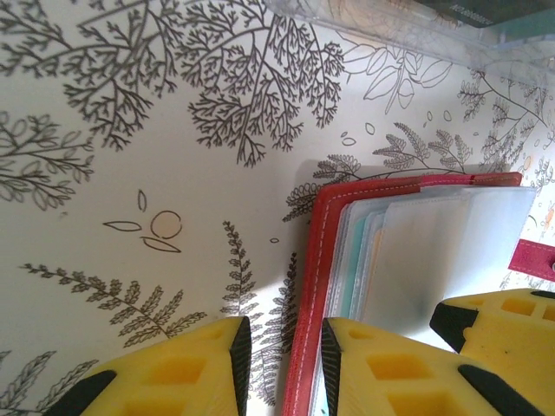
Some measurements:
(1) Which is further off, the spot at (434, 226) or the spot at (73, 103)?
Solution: I think the spot at (434, 226).
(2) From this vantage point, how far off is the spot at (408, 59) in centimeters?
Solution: Maybe 11cm.
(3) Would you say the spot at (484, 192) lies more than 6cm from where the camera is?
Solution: Yes
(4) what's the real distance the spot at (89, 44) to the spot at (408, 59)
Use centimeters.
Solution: Estimated: 10cm.
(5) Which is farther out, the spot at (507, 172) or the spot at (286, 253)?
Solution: The spot at (507, 172) sits farther back.
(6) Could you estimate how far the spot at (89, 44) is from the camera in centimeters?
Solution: 6cm or so.
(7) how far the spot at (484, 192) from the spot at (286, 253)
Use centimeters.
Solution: Around 10cm, point to point.
